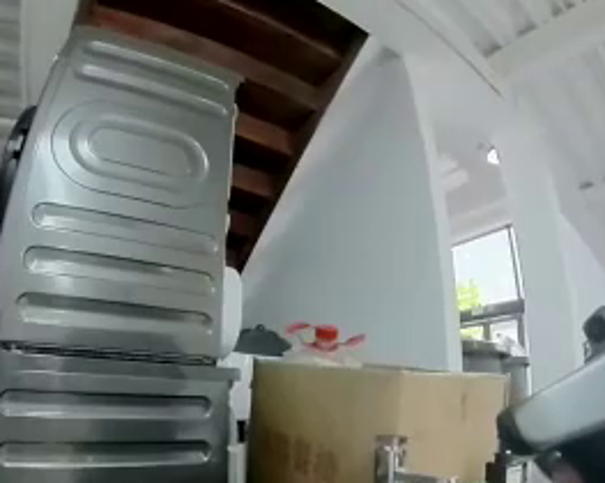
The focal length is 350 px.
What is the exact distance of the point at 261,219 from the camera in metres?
2.21

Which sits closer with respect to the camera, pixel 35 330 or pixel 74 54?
pixel 35 330

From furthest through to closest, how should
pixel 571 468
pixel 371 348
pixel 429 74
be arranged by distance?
pixel 429 74, pixel 371 348, pixel 571 468

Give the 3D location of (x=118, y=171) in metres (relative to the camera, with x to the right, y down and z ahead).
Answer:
(-0.391, -0.171, 0.723)

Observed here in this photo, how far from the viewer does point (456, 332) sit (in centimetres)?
120.2

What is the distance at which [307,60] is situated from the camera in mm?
1824

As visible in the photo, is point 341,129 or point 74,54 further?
point 341,129

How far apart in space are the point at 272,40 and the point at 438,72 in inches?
33.29

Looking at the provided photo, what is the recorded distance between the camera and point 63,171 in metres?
0.65

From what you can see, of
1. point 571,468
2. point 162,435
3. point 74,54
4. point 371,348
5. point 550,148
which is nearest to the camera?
point 571,468

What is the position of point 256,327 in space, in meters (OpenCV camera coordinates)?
(-0.210, 0.388, 1.550)

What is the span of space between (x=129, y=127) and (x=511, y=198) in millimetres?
1991

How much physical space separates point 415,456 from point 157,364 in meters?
0.56

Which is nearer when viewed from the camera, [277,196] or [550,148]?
[277,196]

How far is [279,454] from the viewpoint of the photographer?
2.619 ft

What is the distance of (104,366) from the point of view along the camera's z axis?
554 mm

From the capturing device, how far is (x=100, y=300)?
600 mm

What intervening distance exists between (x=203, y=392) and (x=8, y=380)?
1.245ft

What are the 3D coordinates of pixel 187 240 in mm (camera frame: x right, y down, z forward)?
(-251, -10, 757)

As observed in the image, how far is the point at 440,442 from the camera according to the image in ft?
2.10

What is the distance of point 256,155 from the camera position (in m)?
2.03

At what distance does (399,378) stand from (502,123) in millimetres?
2098

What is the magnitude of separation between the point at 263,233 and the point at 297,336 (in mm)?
1507
